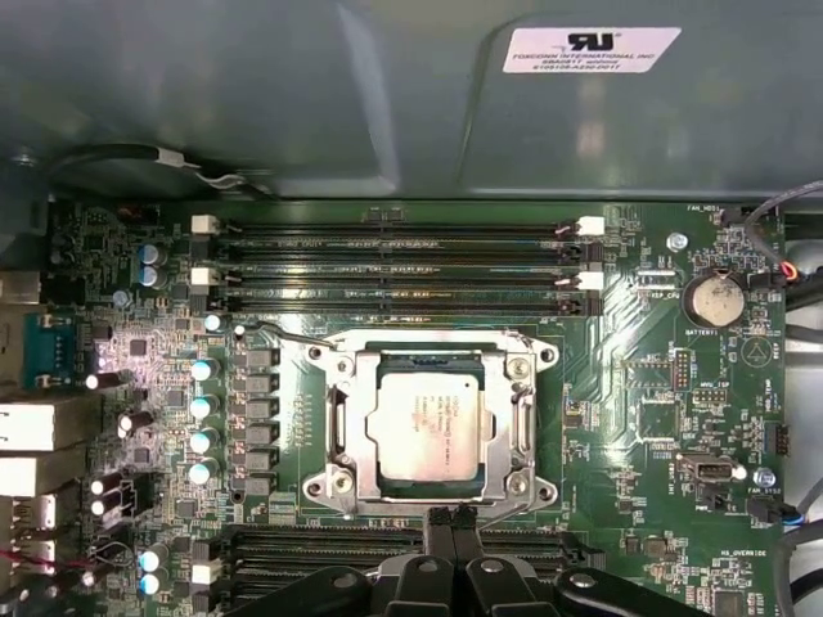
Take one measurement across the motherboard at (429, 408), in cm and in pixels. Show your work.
True size ≈ 27.8 cm
Edge pixels: (103, 408), (782, 408)
Size in the image = 782 - 103 = 679 px
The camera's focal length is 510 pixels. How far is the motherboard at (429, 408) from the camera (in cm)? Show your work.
Distance = focal length * true size / size in the image = 510 * 27.8 / 679 = 20.9 cm
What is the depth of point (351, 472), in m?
0.204
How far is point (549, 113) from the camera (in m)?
0.128
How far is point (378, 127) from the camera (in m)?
0.141
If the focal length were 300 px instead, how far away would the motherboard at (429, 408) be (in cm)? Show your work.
Distance = focal length * true size / size in the image = 300 * 27.8 / 679 = 12.3 cm
